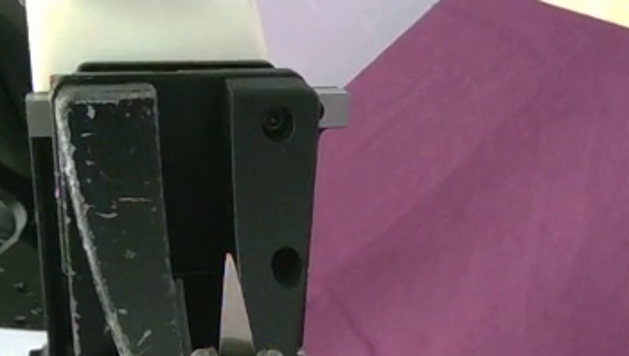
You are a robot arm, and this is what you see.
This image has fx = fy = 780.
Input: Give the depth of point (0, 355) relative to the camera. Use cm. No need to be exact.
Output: 87 cm
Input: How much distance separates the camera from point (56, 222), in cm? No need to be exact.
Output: 20 cm
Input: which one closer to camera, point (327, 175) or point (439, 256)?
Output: point (439, 256)
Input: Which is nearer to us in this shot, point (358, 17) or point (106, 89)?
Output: point (106, 89)
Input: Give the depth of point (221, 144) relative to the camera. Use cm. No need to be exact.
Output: 18 cm
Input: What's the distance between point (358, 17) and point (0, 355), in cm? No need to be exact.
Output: 56 cm
